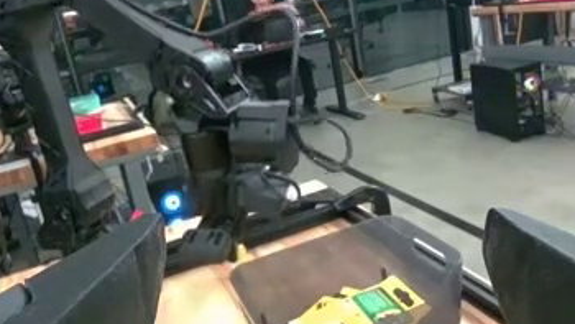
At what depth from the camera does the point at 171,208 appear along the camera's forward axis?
2.251 m

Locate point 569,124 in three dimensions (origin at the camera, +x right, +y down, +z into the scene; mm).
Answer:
(1710, -230, 3219)

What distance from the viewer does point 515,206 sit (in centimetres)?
243.4

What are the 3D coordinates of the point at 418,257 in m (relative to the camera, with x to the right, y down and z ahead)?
(0.128, 0.093, 0.525)

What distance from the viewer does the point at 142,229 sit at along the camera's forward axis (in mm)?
96

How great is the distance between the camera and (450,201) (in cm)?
260.6

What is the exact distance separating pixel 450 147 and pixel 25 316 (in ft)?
11.340

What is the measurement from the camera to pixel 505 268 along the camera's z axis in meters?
0.100

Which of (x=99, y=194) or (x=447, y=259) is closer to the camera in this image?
(x=447, y=259)

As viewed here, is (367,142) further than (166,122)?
Yes

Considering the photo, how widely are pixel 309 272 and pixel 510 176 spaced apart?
96.11 inches

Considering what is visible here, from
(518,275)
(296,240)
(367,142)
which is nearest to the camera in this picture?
(518,275)

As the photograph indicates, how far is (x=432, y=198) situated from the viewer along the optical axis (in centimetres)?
268.5

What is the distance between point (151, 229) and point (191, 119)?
481 mm

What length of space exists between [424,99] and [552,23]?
1.393m

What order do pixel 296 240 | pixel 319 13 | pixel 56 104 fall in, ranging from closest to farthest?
1. pixel 56 104
2. pixel 296 240
3. pixel 319 13

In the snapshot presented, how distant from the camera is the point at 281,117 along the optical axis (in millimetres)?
562

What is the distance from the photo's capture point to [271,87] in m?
4.240

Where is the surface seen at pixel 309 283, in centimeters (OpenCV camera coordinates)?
(2.4, 12.9, 56.9)

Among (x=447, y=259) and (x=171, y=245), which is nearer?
(x=447, y=259)

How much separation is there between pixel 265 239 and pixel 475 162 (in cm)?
252.4

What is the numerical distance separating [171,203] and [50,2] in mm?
1712

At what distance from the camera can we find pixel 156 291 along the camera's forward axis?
10.1 centimetres
